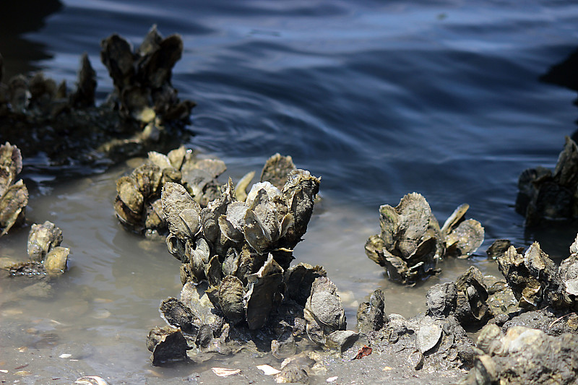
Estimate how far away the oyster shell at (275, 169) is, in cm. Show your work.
Edges: (290, 156), (277, 187)
Physical size: about 5.1 cm
Apparent size = sqrt((290 - 277)^2 + (187 - 156)^2) = 34 px
Focal length: about 2450 px
Depth = focal length * physical size / apparent size = 2450 * 5.1 / 34 = 367.5 cm
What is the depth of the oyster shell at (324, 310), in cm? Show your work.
Edges: (315, 278), (324, 344)
Physical size: about 9.0 cm
Apparent size = sqrt((324 - 315)^2 + (344 - 278)^2) = 67 px
Depth = focal length * physical size / apparent size = 2450 * 9.0 / 67 = 329.1 cm
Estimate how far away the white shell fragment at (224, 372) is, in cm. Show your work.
Edges: (210, 369), (240, 371)
Physical size: about 4.0 cm
Apparent size = sqrt((240 - 210)^2 + (371 - 369)^2) = 30 px
Depth = focal length * physical size / apparent size = 2450 * 4.0 / 30 = 326.7 cm
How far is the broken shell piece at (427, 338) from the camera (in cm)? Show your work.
Edges: (423, 325), (423, 353)
Physical size: about 3.8 cm
Apparent size = 353 - 325 = 28 px
Depth = focal length * physical size / apparent size = 2450 * 3.8 / 28 = 332.5 cm
